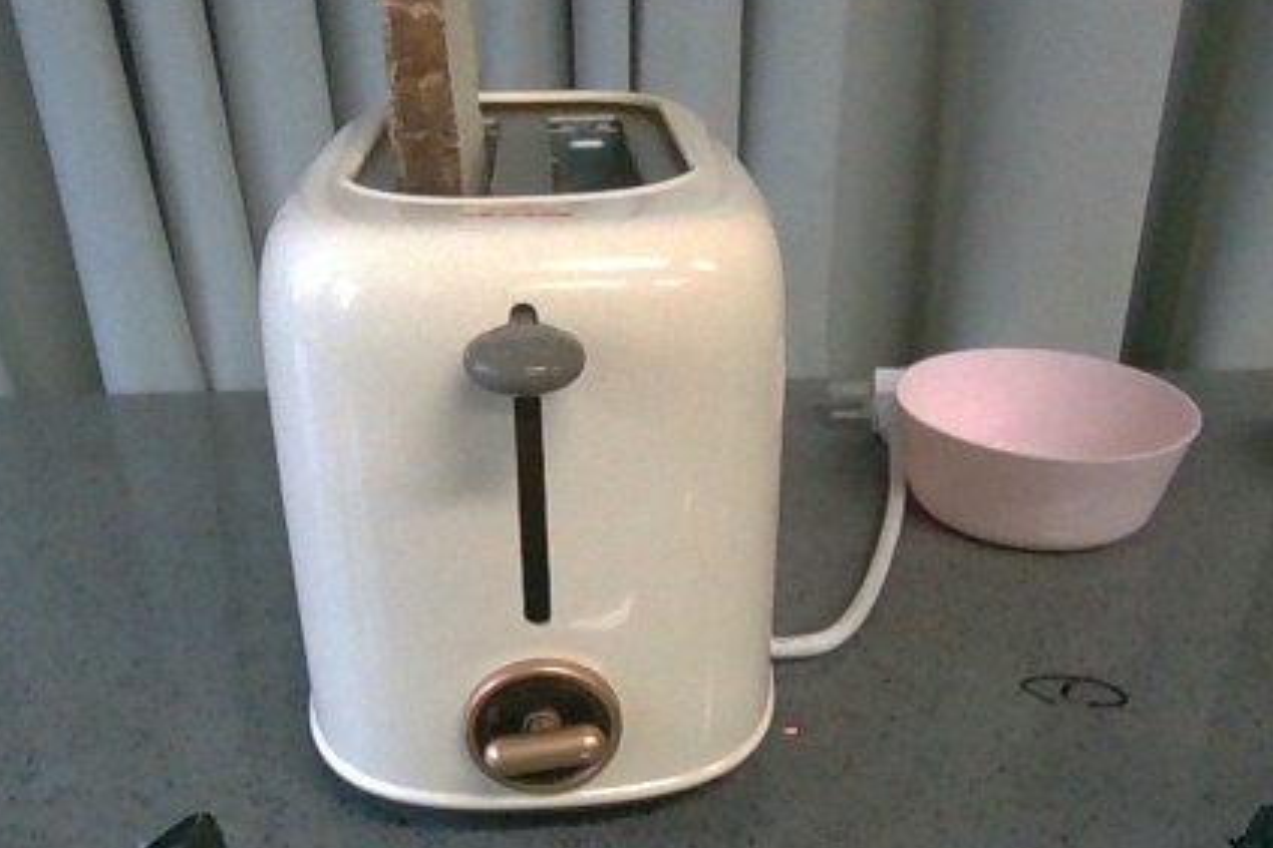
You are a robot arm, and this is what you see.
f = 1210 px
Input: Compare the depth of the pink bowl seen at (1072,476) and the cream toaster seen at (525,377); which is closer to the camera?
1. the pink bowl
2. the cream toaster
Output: 2
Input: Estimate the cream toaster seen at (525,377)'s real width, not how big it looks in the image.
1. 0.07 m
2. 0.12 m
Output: 2
